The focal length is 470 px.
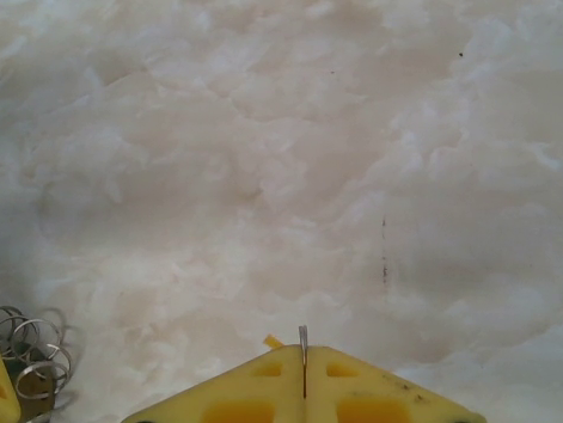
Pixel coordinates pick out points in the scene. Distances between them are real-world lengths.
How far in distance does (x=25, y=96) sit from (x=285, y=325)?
25.3cm

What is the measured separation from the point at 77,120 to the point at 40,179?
0.045 meters

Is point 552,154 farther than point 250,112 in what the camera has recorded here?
No

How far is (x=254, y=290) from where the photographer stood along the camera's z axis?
23.1 cm

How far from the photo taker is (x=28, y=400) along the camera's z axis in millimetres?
240

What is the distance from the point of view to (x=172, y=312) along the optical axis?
0.239 metres

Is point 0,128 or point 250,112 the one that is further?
point 0,128

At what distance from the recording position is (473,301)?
0.201 metres

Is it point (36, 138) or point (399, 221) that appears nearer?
point (399, 221)

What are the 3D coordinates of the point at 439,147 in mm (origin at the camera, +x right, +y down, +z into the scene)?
(80, -32, 233)

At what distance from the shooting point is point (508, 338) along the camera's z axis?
19.2cm

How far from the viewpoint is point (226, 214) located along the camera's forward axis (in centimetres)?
25.2

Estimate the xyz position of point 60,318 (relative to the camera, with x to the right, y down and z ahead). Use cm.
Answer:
(-11.7, 5.7, 25.6)

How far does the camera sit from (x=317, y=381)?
7.6 cm

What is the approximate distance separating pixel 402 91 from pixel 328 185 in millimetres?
67

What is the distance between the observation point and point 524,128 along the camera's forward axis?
22.4 cm

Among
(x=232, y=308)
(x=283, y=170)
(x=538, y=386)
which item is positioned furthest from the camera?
(x=283, y=170)

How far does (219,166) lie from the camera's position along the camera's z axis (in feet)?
0.871

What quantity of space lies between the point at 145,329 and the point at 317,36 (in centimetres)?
19.3

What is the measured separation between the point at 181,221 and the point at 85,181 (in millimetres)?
75

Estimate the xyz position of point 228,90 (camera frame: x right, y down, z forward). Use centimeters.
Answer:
(-3.2, -7.4, 28.6)

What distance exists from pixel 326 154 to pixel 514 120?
0.096 metres

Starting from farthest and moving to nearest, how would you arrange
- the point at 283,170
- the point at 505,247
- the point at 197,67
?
the point at 197,67 → the point at 283,170 → the point at 505,247
